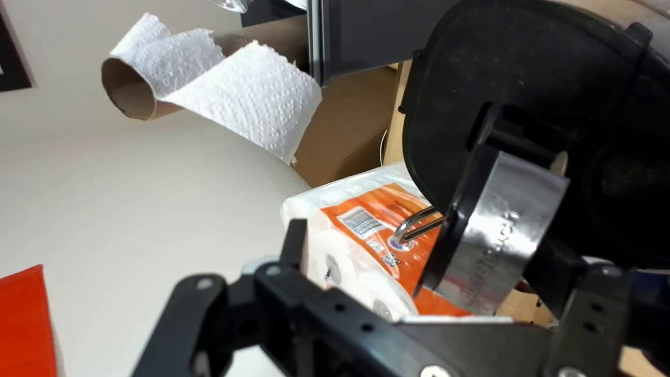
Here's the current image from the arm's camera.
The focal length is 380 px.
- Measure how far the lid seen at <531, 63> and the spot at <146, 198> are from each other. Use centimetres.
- 104.0 centimetres
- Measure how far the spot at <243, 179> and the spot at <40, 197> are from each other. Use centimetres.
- 52.0 centimetres
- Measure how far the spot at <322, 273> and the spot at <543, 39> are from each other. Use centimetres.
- 45.3 centimetres
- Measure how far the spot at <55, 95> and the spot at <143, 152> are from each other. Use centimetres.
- 29.9 centimetres
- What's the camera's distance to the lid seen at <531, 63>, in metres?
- 0.198 metres
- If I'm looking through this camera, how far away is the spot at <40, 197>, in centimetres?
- 100.7 centimetres
